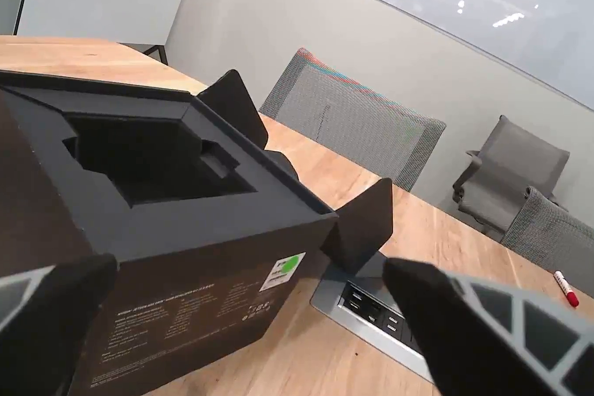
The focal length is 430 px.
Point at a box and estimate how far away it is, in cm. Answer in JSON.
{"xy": [132, 173], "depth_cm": 41.9}
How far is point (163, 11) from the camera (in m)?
2.851
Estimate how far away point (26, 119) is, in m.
0.294
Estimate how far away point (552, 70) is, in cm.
224.3
